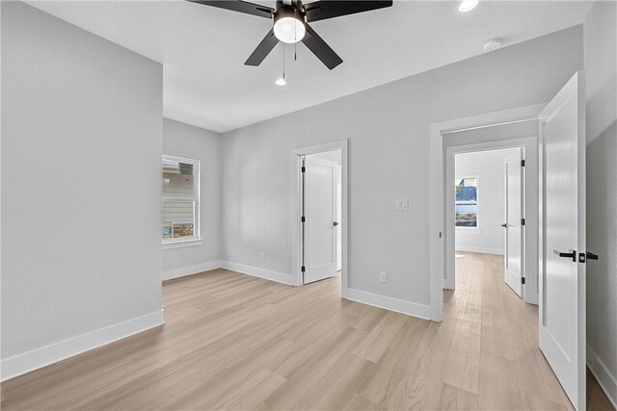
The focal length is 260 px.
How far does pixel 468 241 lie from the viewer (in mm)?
7355

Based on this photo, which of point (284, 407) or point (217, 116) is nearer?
point (284, 407)

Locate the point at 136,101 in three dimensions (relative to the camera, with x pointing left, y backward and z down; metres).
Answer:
(1.71, -2.56, -1.03)

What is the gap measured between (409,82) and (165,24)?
2.50 meters

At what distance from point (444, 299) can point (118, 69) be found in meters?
4.54

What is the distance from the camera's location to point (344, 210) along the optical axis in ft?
11.4

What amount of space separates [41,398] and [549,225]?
375 centimetres

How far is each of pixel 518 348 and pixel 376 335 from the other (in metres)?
1.18

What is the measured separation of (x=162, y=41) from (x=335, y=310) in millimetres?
3307

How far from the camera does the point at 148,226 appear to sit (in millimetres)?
2670

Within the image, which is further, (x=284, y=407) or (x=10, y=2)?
(x=10, y=2)

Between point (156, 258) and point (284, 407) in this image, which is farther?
point (156, 258)

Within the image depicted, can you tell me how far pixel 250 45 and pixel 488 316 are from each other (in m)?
3.78

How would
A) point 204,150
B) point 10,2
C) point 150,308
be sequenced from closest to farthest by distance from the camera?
point 10,2
point 150,308
point 204,150

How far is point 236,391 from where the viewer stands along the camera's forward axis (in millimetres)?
1748

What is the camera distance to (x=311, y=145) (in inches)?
152

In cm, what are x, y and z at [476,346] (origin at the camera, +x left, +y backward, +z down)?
(-147, -227, 124)

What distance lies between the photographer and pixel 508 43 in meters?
2.38

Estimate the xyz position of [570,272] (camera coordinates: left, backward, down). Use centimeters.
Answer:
(-165, -163, 42)

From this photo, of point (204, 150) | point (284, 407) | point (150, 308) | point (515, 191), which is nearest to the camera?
point (284, 407)

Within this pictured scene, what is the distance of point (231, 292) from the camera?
3.76m

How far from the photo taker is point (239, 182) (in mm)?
4922

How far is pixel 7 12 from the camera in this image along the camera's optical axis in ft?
6.13
